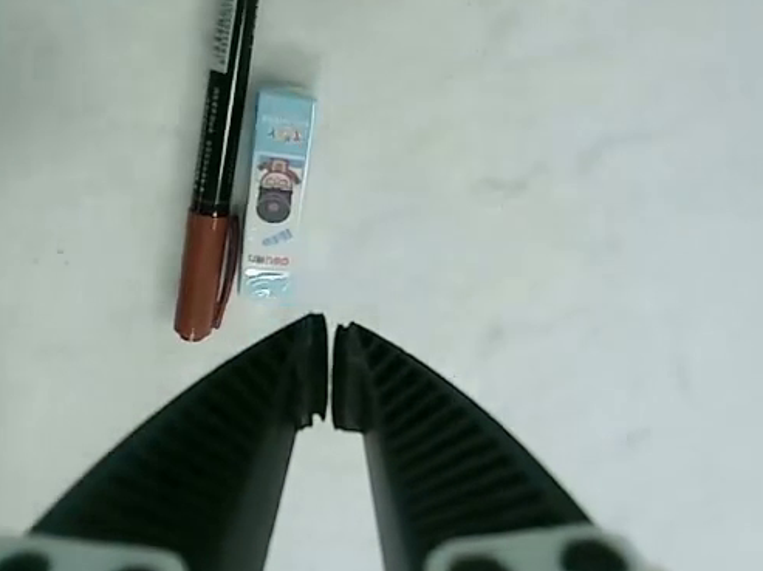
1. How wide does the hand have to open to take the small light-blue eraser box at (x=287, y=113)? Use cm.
About 1.6cm.
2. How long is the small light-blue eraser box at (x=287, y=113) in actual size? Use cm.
About 6.5cm.
